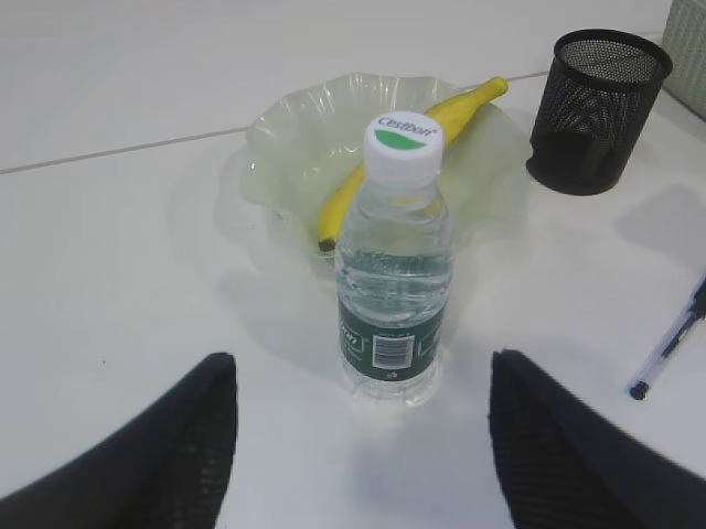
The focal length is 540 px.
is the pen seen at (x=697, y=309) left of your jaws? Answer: nope
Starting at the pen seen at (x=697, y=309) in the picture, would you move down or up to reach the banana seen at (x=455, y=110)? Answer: up
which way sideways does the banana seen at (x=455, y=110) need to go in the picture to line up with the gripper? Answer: left
